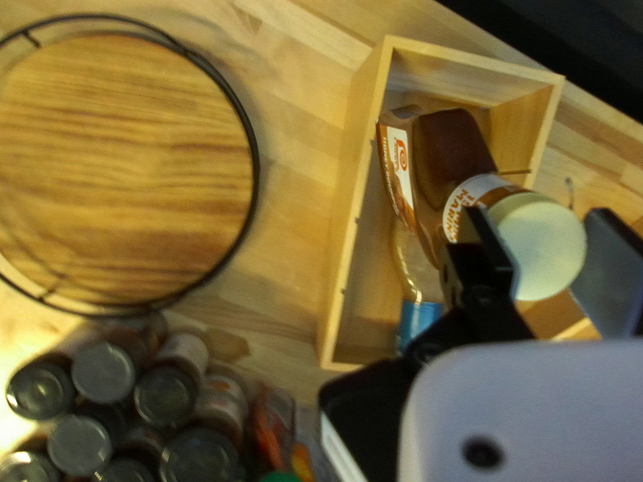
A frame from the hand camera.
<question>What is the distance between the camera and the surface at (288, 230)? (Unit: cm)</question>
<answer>46.2</answer>
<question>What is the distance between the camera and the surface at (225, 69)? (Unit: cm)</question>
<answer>44.0</answer>
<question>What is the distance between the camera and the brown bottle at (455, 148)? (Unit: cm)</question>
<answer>21.1</answer>
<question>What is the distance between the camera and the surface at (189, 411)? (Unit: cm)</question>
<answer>35.7</answer>
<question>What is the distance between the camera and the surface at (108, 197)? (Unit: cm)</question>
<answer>41.4</answer>
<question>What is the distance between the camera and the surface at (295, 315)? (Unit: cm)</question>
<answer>47.0</answer>
